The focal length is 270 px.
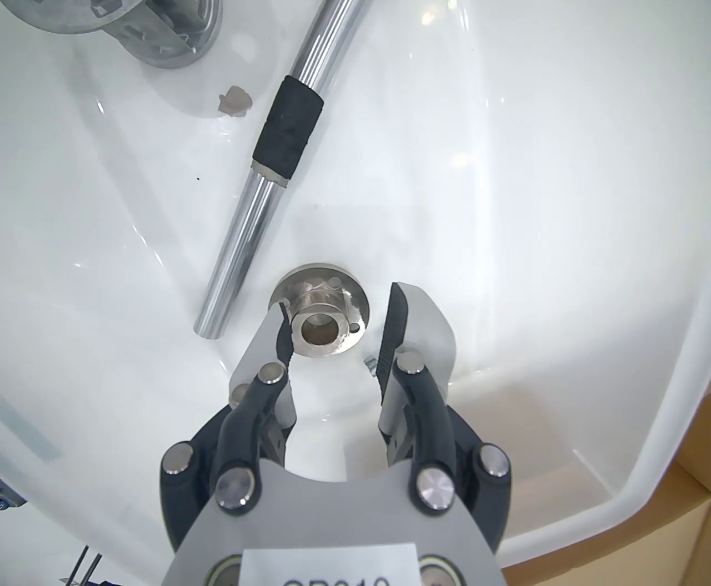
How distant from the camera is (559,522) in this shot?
119mm

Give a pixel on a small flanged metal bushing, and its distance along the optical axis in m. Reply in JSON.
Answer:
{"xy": [319, 323], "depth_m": 0.143}

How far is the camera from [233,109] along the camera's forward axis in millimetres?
116

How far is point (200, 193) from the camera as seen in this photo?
0.129 metres

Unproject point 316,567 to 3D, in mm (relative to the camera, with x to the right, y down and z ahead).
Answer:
(-7, 50, 44)

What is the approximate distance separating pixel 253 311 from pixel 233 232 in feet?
0.168

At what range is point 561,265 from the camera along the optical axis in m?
0.162

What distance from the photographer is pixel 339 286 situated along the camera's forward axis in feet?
0.468

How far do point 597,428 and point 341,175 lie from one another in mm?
202

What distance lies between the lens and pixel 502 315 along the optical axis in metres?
0.172

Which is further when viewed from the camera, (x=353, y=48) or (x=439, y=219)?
(x=439, y=219)

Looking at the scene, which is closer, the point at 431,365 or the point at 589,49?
the point at 431,365

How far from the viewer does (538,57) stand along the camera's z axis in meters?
0.117

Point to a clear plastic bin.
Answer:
(555, 277)

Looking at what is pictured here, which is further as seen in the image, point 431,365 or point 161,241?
point 161,241

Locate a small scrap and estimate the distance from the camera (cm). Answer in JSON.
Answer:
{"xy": [236, 101], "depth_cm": 11.5}

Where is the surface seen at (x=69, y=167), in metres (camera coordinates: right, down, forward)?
(-0.139, -0.058, 0.118)

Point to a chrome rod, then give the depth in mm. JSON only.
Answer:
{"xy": [260, 182], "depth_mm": 118}

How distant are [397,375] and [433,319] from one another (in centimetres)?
2.8

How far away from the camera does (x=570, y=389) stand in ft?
0.549

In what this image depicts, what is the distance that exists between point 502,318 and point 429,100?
0.134 metres
